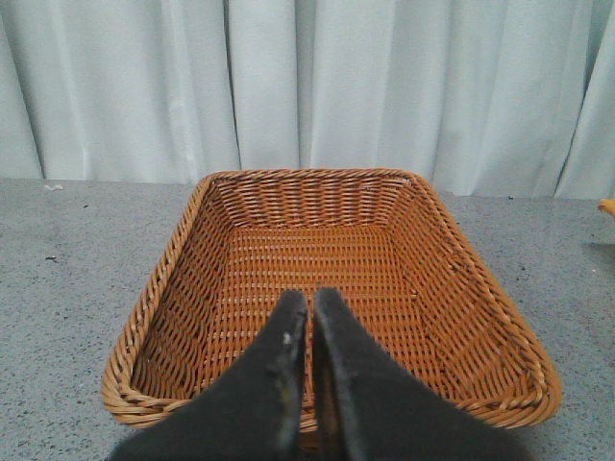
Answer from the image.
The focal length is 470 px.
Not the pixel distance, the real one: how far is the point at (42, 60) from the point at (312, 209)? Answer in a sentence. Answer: As the crow flies, the point at (42, 60) to the point at (312, 209) is 15.7 in.
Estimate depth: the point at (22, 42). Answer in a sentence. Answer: The point at (22, 42) has a depth from the camera of 23.5 in.
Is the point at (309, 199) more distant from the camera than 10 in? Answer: Yes
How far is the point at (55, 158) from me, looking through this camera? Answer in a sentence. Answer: The photo places the point at (55, 158) at a depth of 26.2 in.
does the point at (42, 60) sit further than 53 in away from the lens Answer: No
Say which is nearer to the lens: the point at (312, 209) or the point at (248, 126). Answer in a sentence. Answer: Checking the point at (312, 209) against the point at (248, 126), the one with less depth is the point at (312, 209).
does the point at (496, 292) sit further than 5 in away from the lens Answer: Yes
